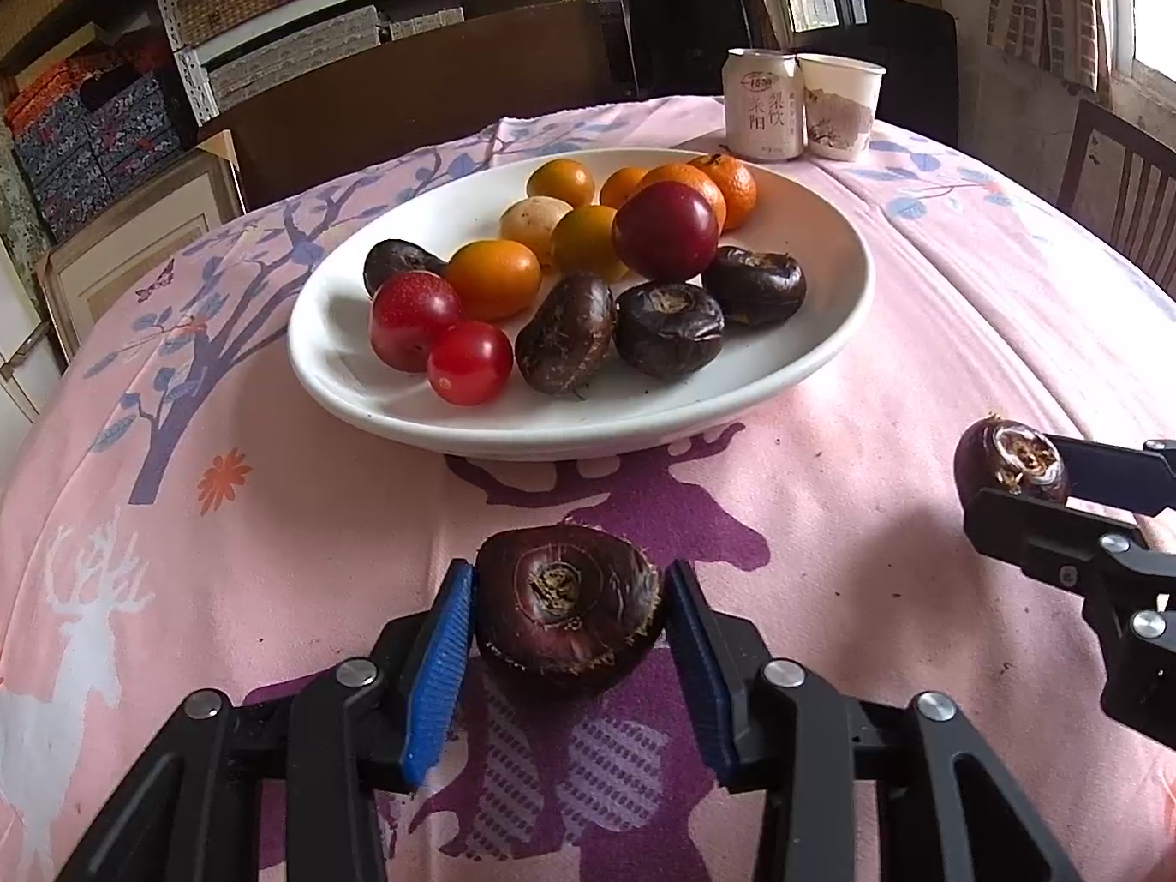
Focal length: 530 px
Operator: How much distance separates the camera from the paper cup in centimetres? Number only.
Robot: 29.4
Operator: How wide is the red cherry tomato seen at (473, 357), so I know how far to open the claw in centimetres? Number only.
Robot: 2.8
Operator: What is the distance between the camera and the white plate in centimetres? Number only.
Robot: 22.2
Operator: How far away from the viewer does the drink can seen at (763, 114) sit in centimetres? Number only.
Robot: 32.1
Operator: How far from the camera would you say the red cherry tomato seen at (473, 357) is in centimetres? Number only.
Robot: 17.0
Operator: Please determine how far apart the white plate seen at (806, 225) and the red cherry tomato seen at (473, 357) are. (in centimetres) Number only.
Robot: 17.4
